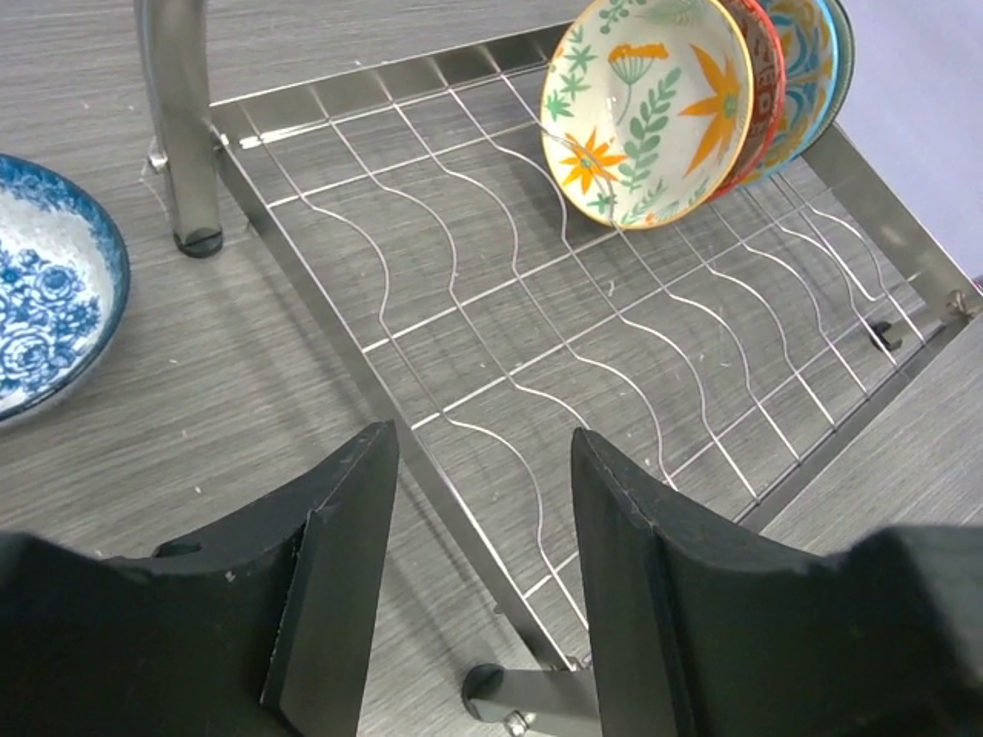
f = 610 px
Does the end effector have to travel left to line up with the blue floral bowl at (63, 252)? Yes
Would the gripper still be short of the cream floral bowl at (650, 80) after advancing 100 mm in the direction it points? Yes
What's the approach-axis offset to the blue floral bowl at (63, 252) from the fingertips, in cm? 12.2 cm
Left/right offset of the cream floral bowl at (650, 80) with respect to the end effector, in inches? Right: 3.4 in
